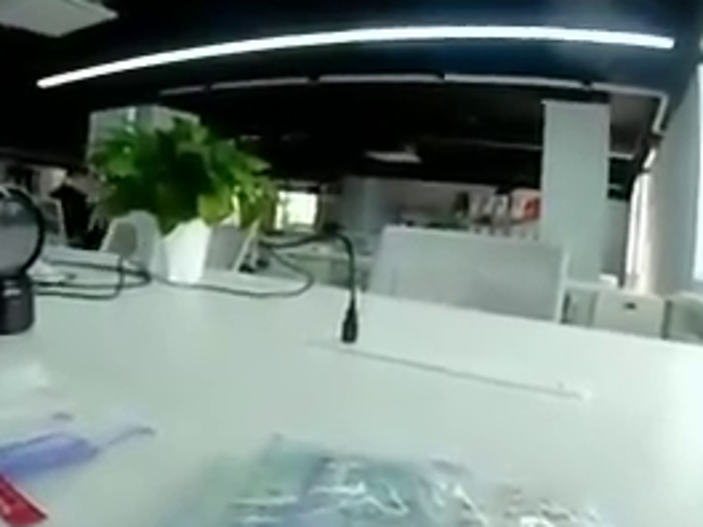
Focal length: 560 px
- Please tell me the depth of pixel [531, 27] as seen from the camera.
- 11.5 feet
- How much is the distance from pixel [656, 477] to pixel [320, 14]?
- 13.8 feet
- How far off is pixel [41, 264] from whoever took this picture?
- 3.3 feet
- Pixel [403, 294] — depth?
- 4.2 feet
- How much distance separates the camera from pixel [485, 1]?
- 11.6 feet
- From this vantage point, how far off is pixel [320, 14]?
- 13.0 feet
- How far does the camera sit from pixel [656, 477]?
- 0.9 feet
